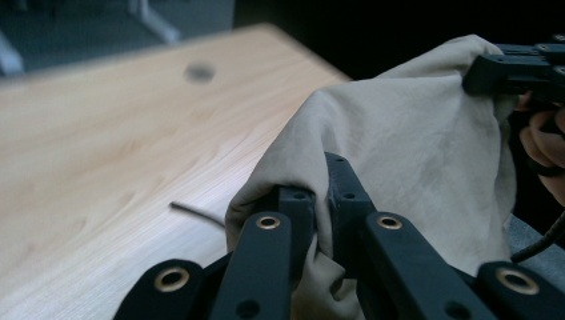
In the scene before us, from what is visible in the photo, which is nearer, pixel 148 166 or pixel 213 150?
pixel 148 166

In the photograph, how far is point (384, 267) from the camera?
0.196ft

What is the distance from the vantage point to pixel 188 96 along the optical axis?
1.470 ft

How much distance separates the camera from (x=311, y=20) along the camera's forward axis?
1075mm

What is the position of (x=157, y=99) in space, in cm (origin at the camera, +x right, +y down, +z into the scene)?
(-18.5, -9.0, 42.8)

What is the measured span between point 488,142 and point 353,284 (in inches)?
6.79

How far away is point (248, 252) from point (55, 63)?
6.068 ft

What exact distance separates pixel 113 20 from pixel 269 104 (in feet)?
6.133

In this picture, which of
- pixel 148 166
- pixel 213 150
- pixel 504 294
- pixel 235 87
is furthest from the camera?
pixel 235 87

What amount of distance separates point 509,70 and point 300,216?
183mm

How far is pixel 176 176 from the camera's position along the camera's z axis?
347 mm

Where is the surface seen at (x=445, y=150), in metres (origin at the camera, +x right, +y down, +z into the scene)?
(0.101, -0.006, 0.178)

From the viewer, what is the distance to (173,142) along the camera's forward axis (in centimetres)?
38.2

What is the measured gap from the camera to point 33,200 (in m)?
0.287

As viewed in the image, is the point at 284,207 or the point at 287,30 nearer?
the point at 284,207

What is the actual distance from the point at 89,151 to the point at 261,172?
331mm

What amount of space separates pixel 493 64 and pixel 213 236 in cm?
28.2

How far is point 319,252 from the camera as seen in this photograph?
8.1cm

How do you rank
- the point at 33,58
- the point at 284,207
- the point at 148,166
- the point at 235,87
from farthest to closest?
the point at 33,58 → the point at 235,87 → the point at 148,166 → the point at 284,207

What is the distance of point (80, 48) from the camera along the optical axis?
1.560 meters

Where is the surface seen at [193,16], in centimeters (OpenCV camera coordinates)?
(-64.7, -104.6, 209.5)

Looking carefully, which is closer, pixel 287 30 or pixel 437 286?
pixel 437 286

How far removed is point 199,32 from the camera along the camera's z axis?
1964 mm
